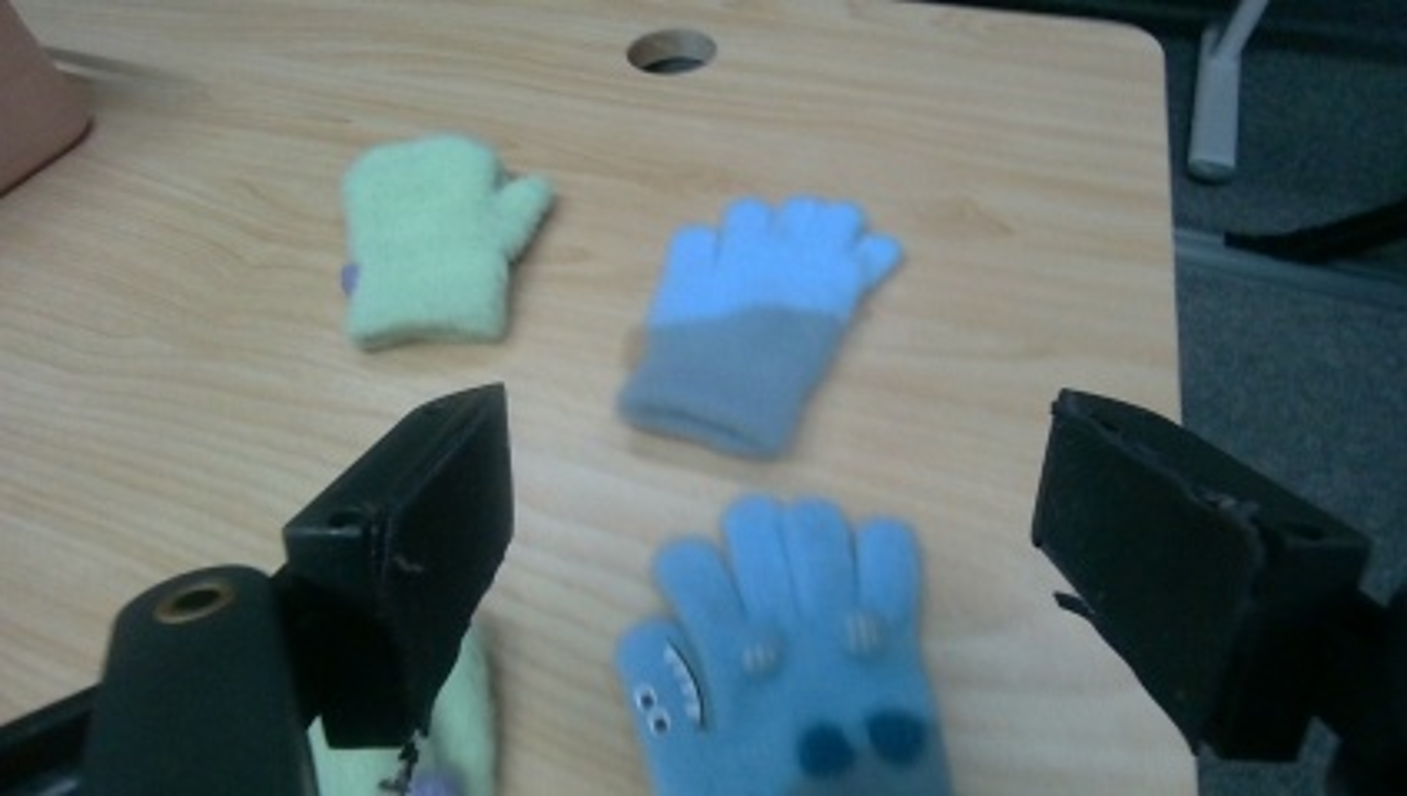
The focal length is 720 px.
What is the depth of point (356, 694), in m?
0.07
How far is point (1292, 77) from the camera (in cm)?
139.4
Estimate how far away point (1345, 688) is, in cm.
6.2
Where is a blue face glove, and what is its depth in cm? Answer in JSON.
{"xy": [788, 664], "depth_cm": 18.7}
